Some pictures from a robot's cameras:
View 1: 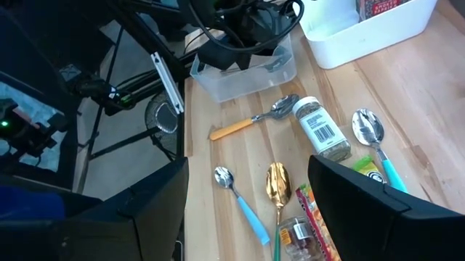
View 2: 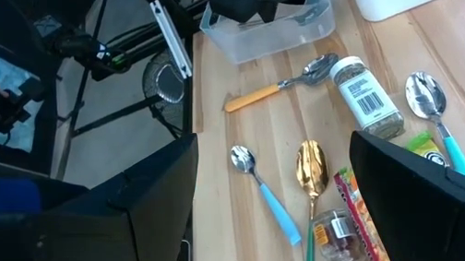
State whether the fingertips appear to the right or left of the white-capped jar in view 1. left
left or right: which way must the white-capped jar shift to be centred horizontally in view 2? left
